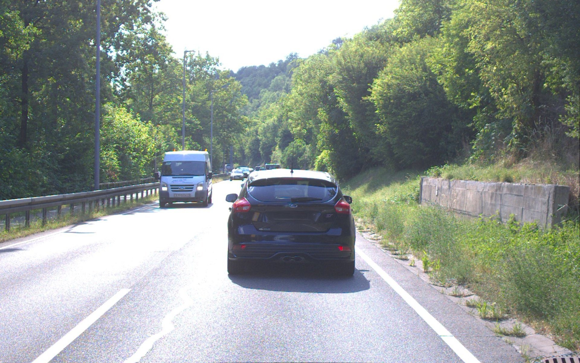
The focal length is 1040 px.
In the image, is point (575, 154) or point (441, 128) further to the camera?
point (441, 128)

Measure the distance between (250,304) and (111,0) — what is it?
29561 mm

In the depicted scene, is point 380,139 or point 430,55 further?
point 380,139

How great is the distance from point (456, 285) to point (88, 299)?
4.89m

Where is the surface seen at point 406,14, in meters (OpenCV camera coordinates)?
(6.82, -9.32, 59.53)

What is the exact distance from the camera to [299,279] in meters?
13.8

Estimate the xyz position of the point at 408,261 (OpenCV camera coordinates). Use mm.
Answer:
(1995, 1364, 17083)

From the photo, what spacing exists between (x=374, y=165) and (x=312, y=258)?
47.9 meters

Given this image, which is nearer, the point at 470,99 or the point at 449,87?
the point at 470,99

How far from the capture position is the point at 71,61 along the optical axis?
4193 centimetres

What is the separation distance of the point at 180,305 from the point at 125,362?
3288 mm

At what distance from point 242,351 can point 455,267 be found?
621 cm

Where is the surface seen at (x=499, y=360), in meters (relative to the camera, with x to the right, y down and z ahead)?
(1.67, 1.43, 8.18)

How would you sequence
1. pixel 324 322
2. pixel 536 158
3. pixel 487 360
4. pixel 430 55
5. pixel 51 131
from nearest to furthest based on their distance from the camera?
pixel 487 360 → pixel 324 322 → pixel 536 158 → pixel 430 55 → pixel 51 131

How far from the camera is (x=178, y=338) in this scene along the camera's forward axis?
916 centimetres

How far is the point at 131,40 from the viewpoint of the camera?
55192 mm

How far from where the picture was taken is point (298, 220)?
1372cm

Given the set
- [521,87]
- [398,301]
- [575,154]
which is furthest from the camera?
[521,87]

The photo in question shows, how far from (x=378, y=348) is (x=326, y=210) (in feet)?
16.4

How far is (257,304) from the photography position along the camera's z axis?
1124 centimetres

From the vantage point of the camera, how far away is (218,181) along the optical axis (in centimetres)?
4432

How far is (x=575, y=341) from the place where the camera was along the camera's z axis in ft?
29.4

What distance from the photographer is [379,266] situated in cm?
1576
